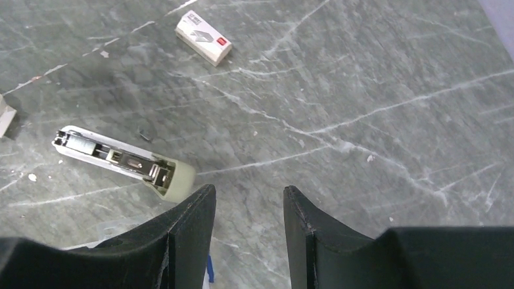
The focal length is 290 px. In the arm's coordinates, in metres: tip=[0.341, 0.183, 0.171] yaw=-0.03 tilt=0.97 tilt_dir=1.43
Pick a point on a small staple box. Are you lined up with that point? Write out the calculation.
Small staple box: at (196, 32)
Going straight down, the gripper lands at: (231, 187)
Offset right in the picture ≈ -0.039 m
Offset up in the picture ≈ 0.159 m
Picture right, in the arm's axes = (cos(yaw), sin(yaw)) = (cos(-0.03), sin(-0.03)) = (1.000, -0.030)
Picture up, in the arm's axes = (-sin(yaw), cos(yaw)) = (0.030, 1.000)
Move = offset right · picture right + offset up · picture up = -0.039 · (1.000, -0.030) + 0.159 · (0.030, 1.000) = (-0.034, 0.160) m
New position = tip + move = (0.341, 0.183) + (-0.034, 0.160) = (0.307, 0.343) m
Distance to move = √((-0.034)² + 0.160²) = 0.164 m
Lined up (within 0.02 m)? 0.164 ≥ 0.02, so no
